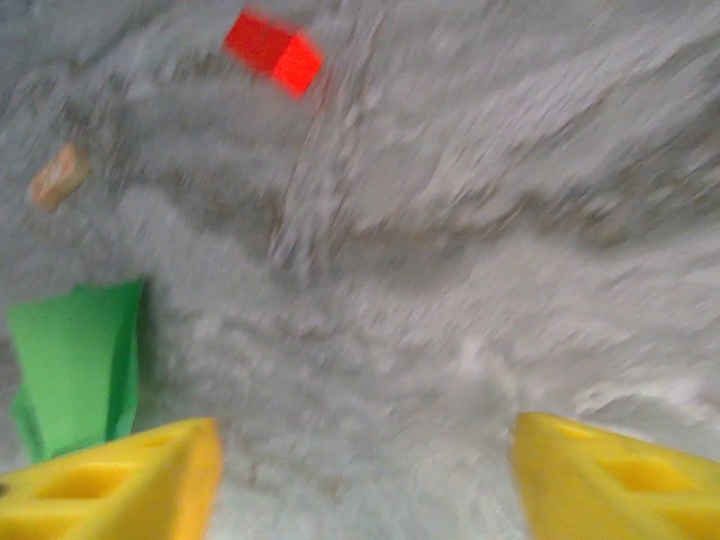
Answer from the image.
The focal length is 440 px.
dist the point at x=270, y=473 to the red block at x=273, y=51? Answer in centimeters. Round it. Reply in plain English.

Between the point at x=270, y=473 and the red block at x=273, y=51, the distance is 25 cm.

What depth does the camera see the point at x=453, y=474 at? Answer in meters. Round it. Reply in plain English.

The camera is separated from the point at x=453, y=474 by 0.20 m.

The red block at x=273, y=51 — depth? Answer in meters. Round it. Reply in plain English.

The camera is separated from the red block at x=273, y=51 by 0.27 m.

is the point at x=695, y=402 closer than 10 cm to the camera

no

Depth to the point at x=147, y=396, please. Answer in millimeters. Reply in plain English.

The point at x=147, y=396 is at a depth of 296 mm.

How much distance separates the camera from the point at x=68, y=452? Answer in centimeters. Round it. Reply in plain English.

From the lens, the point at x=68, y=452 is about 27 cm away.

